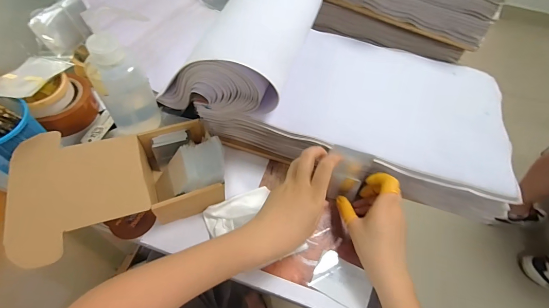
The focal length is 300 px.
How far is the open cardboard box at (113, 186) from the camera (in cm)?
41.9
